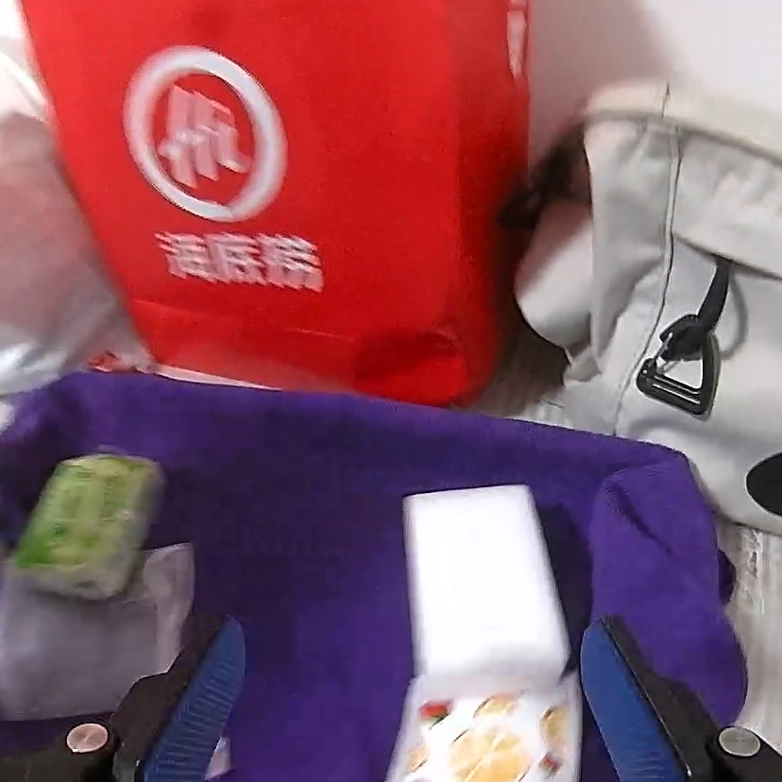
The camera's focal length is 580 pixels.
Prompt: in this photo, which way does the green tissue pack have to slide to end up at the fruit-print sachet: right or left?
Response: Right.

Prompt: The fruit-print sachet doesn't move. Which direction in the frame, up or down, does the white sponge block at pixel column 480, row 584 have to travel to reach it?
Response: Down.

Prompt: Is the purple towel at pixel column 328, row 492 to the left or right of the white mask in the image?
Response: Right.

